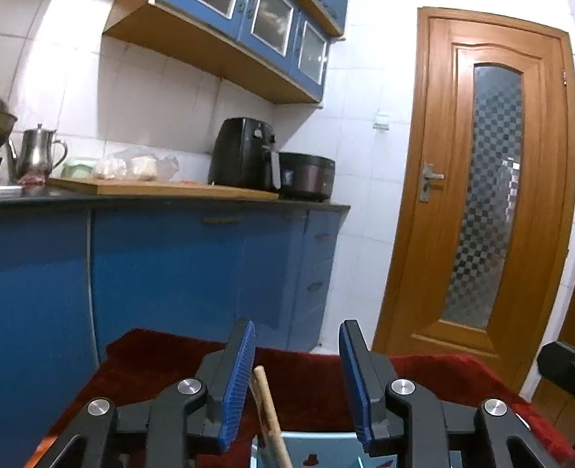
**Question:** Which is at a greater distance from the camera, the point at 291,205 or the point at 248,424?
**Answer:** point at 291,205

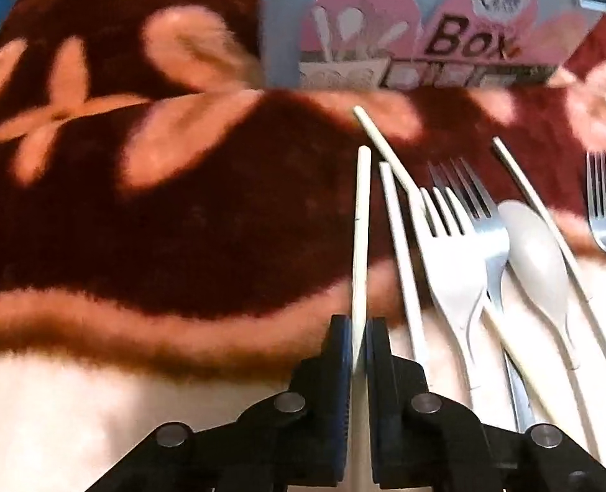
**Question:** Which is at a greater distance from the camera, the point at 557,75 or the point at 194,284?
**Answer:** point at 557,75

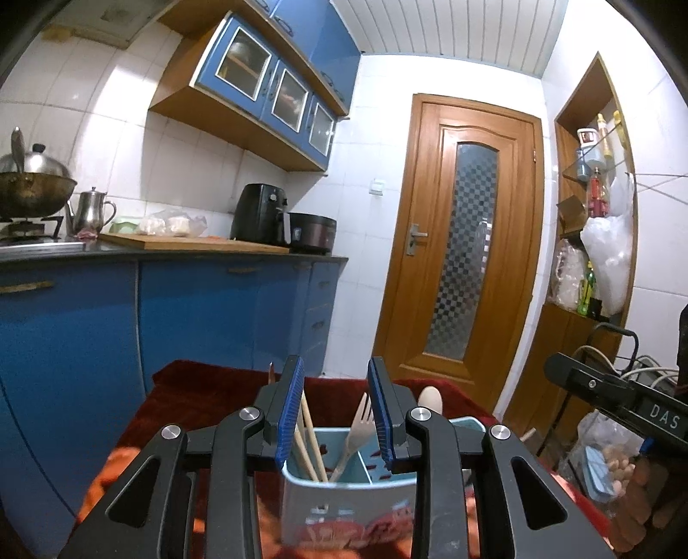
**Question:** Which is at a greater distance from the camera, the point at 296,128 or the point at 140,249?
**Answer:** point at 296,128

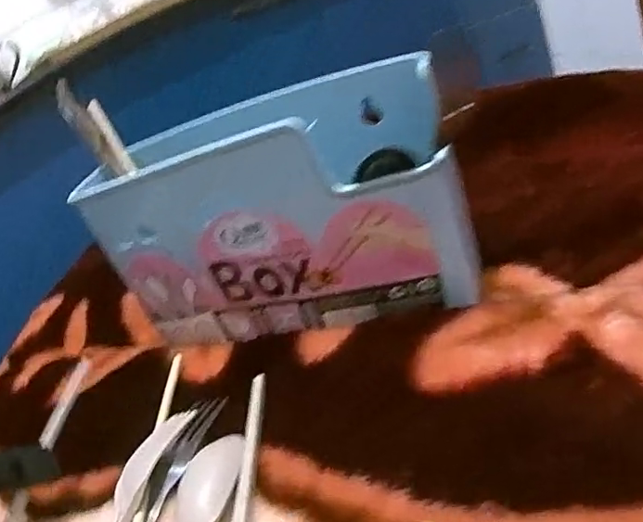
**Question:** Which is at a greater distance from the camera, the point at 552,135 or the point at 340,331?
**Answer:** point at 552,135

